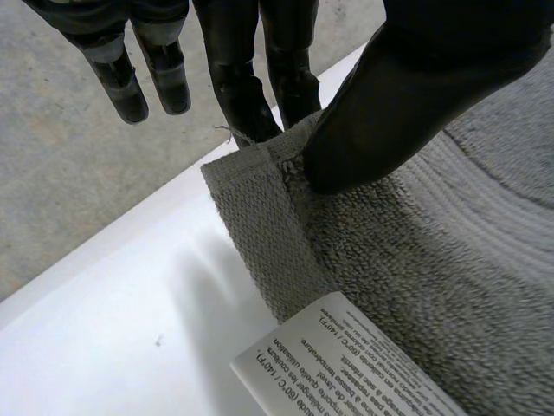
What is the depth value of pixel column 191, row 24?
It's 51.2 cm away.
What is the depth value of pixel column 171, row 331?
It's 19.3 cm away.
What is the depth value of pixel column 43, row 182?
It's 46.9 cm away.
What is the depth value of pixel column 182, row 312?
It's 20.3 cm away.
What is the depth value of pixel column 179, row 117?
It's 53.3 cm away.
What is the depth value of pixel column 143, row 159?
It's 52.2 cm away.
